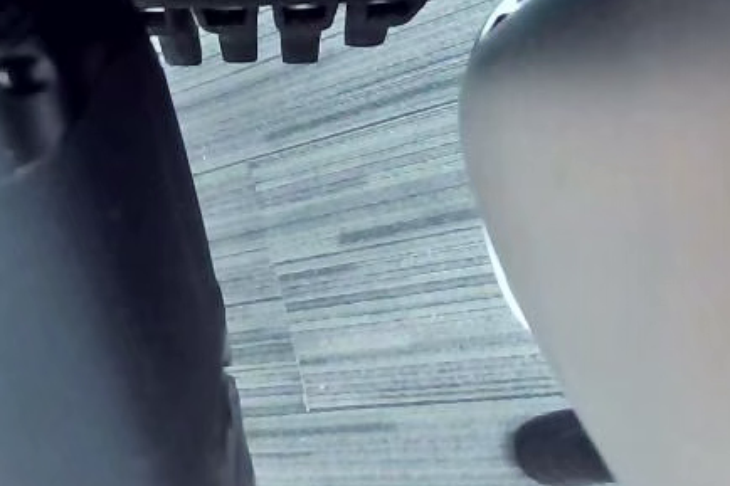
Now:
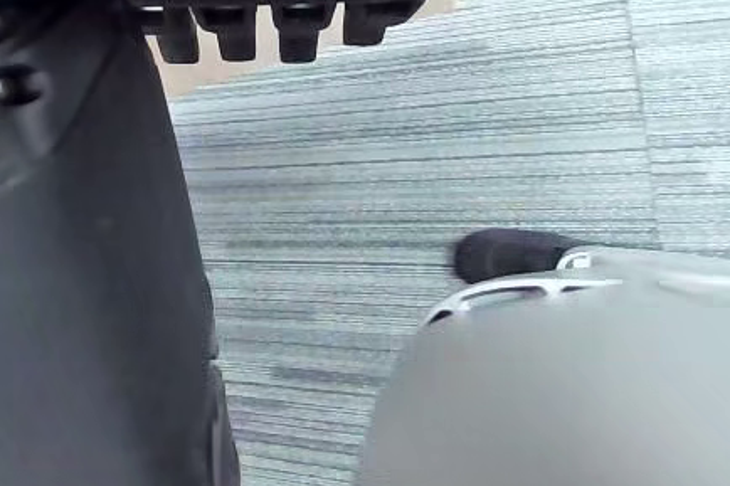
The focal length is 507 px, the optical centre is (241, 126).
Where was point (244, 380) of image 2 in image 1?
[319, 257]
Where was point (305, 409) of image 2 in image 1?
[382, 265]
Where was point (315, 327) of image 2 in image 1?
[372, 190]
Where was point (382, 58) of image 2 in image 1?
out of view
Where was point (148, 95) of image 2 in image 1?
on the gripper
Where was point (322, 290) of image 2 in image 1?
[370, 154]
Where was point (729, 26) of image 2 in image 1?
out of view
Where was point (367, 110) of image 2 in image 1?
out of view
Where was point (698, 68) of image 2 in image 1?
out of view
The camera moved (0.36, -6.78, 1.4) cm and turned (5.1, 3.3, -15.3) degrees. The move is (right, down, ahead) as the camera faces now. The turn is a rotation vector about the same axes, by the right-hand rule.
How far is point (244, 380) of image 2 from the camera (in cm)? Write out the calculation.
In image 1: (319, 257)
Lens distortion: small
Corrected for the turn = (319, 257) rotated by (-5.1, -3.3, 15.3) degrees = (247, 318)
Disparity in y = 318 - 380 = -62 px
Pixels from centre = 318 - 126 = 192 px
Depth = (focal length * move down - pixels from centre * move ahead) / disparity = (507 * (-6.78) - 192 * 1.4) / (-62) = (-3437.46 - 268.8) / (-62) = -3706.26 / (-62) = 59.8 cm
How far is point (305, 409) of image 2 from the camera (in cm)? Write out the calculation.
In image 1: (382, 265)
Lens distortion: small
Corrected for the turn = (382, 265) rotated by (-5.1, -3.3, 15.3) degrees = (307, 342)
Disparity in y = 342 - 409 = -67 px
Pixels from centre = 342 - 126 = 216 px
Depth = (focal length * move down - pixels from centre * move ahead) / disparity = (507 * (-6.78) - 216 * 1.4) / (-67) = (-3437.46 - 302.4) / (-67) = -3739.86 / (-67) = 55.8 cm
